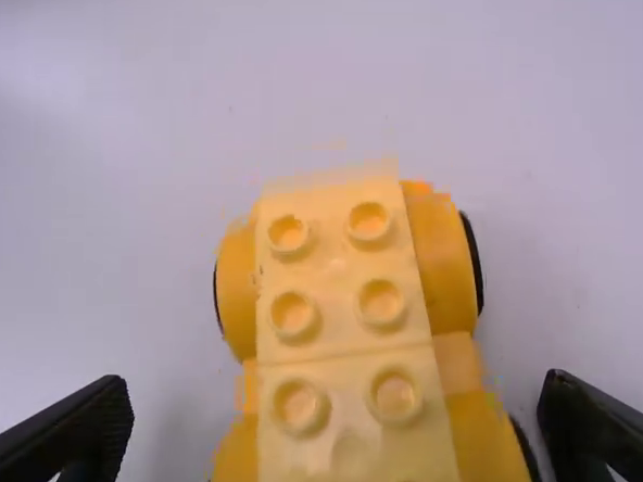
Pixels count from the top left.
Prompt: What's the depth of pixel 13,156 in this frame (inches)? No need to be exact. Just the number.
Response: 7

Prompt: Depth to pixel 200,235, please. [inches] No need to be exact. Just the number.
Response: 6

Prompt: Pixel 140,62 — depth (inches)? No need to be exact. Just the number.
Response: 8

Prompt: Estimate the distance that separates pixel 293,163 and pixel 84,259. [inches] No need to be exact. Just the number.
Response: 3

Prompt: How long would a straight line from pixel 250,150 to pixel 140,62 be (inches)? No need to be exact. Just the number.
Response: 3

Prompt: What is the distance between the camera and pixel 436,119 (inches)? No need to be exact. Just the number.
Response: 6

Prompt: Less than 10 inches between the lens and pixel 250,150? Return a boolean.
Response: True

